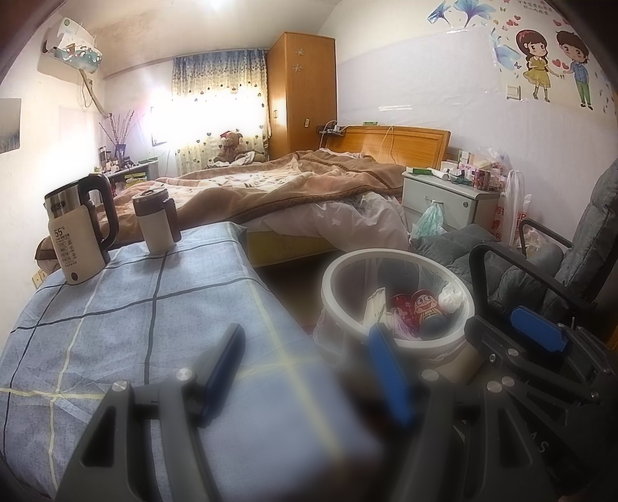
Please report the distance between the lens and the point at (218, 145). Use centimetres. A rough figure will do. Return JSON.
{"result_cm": 253}

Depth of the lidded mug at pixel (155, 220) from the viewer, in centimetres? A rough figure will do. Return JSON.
{"result_cm": 42}

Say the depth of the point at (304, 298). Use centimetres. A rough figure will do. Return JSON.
{"result_cm": 111}

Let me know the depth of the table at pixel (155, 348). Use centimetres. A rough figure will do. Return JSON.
{"result_cm": 23}

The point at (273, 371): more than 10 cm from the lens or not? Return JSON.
{"result": true}

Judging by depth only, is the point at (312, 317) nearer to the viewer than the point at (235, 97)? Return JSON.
{"result": true}

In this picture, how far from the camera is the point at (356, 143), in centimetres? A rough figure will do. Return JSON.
{"result_cm": 184}

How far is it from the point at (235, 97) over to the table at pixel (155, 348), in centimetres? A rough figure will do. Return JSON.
{"result_cm": 308}

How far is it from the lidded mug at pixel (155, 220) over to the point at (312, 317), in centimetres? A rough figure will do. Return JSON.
{"result_cm": 75}

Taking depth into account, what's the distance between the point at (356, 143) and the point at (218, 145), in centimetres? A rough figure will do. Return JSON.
{"result_cm": 172}

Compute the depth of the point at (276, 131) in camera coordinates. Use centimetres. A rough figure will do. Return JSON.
{"result_cm": 239}

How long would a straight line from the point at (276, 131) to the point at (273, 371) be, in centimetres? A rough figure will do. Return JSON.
{"result_cm": 274}

